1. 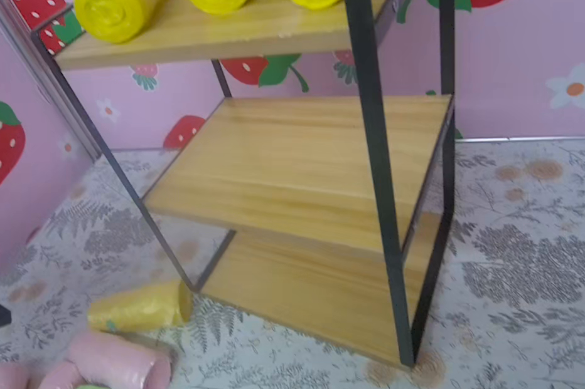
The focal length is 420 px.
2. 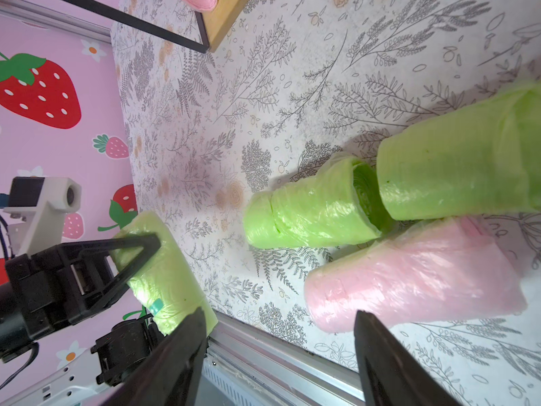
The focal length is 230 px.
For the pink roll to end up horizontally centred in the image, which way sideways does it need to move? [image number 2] left
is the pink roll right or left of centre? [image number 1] left
